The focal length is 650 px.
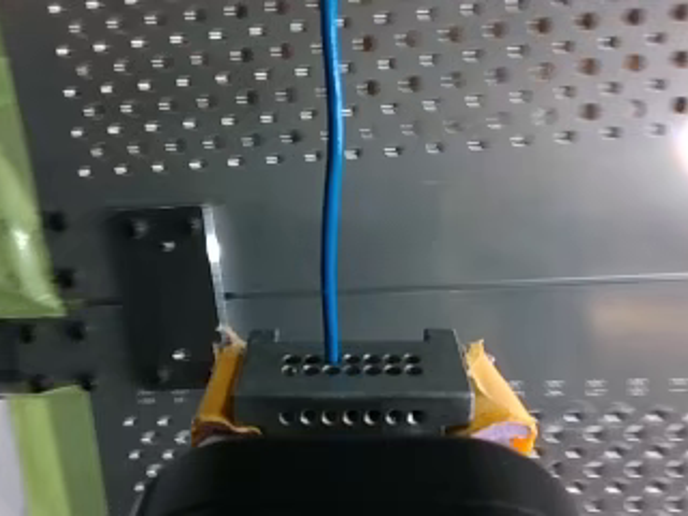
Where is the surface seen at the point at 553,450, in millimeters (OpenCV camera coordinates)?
(109, 100, 336)

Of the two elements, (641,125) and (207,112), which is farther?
(207,112)

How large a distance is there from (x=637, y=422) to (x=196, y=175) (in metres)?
0.257

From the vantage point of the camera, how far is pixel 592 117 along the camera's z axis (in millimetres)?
305

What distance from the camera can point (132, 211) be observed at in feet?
1.101

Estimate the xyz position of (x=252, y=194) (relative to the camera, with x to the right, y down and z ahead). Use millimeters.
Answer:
(-46, -32, 330)

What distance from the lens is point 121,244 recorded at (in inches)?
13.41

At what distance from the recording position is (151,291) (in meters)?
0.343

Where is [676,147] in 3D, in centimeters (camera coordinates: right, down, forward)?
(15.3, -5.1, 30.2)

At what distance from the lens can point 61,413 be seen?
368 mm

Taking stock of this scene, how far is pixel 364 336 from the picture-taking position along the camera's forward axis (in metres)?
0.337

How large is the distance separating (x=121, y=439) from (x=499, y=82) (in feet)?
0.915

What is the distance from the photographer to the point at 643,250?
0.312 meters

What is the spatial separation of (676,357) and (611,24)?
161mm

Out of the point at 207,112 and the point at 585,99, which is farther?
the point at 207,112

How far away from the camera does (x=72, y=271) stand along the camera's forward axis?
349mm

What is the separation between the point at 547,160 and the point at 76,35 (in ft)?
0.781

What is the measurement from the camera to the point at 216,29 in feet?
1.037

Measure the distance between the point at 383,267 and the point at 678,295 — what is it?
14.2cm

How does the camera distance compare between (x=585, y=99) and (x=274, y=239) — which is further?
(x=274, y=239)

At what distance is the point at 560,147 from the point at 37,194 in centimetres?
26.6
